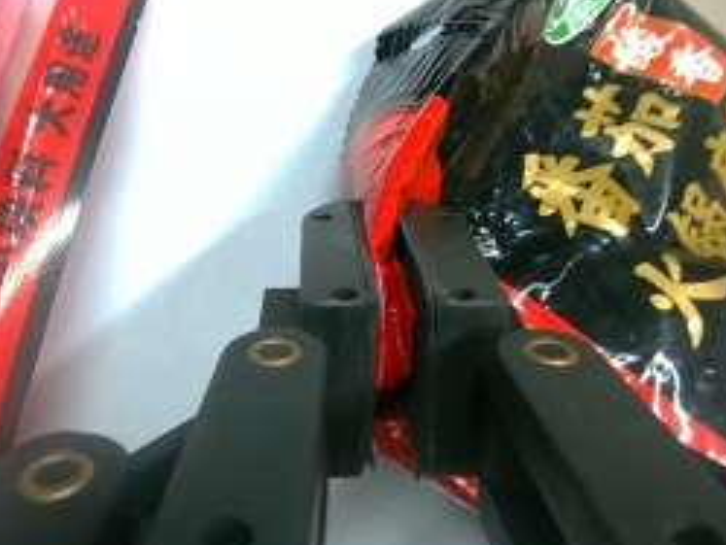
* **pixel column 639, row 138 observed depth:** 0.134 m
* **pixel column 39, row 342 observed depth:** 0.097 m
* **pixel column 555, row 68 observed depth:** 0.137 m
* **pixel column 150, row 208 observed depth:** 0.121 m
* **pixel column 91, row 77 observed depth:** 0.116 m
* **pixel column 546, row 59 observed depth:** 0.136 m
